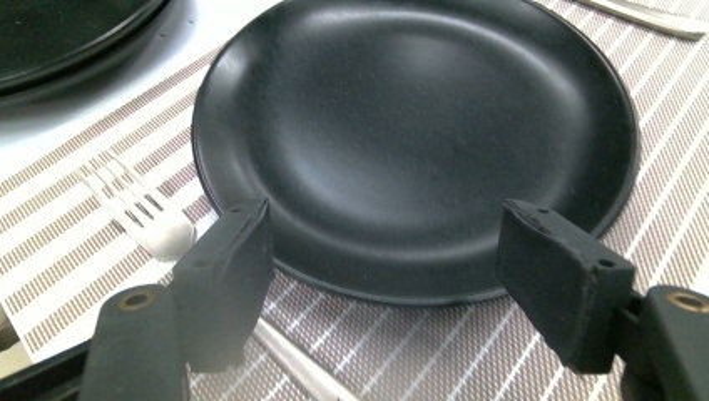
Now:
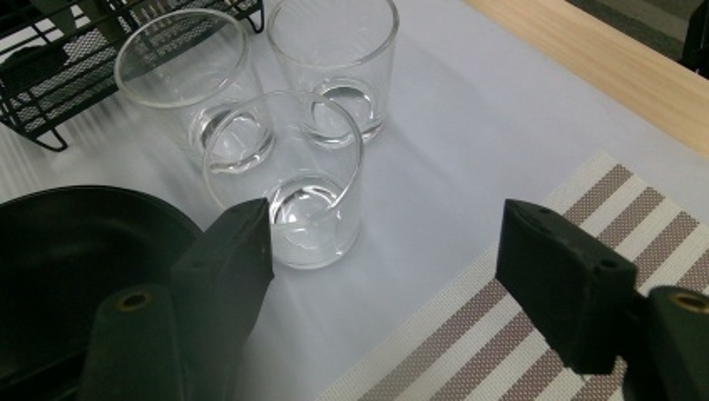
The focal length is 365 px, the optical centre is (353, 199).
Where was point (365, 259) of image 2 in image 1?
out of view
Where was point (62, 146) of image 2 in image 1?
out of view
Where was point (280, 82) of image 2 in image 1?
out of view
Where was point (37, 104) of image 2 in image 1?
out of view
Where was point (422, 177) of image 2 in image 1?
out of view
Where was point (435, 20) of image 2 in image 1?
out of view
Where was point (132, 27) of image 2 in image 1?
out of view
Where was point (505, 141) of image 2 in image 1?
out of view
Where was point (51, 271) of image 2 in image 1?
out of view
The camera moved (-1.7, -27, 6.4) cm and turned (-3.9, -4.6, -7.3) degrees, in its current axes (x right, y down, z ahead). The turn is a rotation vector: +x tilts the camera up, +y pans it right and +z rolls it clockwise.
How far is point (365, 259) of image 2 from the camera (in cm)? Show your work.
Match in image 1: out of view, so can't triangulate
Depth by eye ≈ 22.6 cm
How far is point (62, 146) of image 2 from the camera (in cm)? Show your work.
Match in image 1: out of view, so can't triangulate
Depth by eye ≈ 27.5 cm
